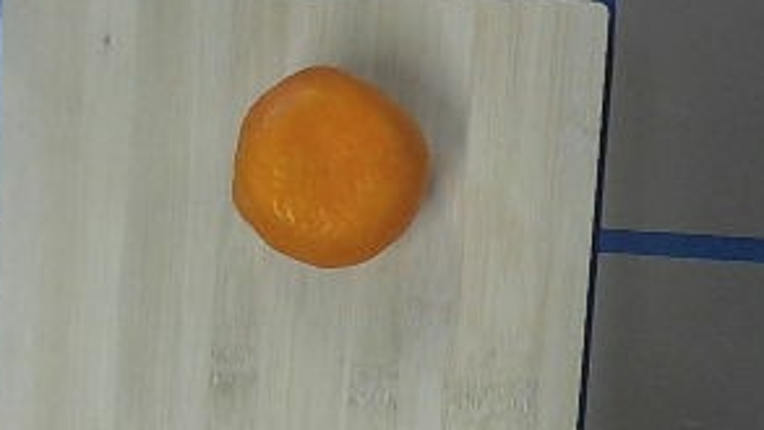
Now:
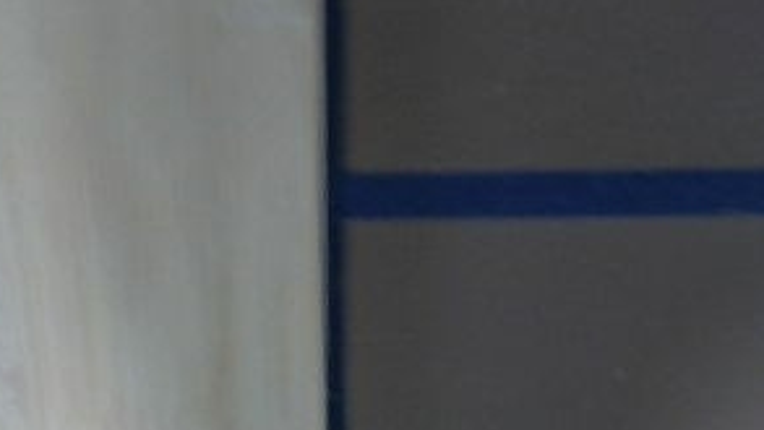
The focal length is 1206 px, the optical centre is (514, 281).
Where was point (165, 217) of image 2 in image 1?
[527, 232]
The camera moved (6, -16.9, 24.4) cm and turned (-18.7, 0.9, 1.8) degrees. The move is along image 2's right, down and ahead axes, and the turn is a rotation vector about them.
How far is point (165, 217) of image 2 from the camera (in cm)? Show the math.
Match in image 1: (527, 232)
Lens distortion: small
With the camera's turn undone = (527, 232) rotated by (18.7, -0.9, -1.8) degrees = (500, -183)
Shift in y = -183 - 217 = -400 px
Pixels from centre = -183 - 281 = -464 px
Depth = (focal length * move down - pixels from centre * move ahead) / shift = (1206 * (-16.9) - (-464) * 24.4) / (-400) = (-20381.4 - (-11321.6)) / (-400) = -9059.8 / (-400) = 22.6 cm
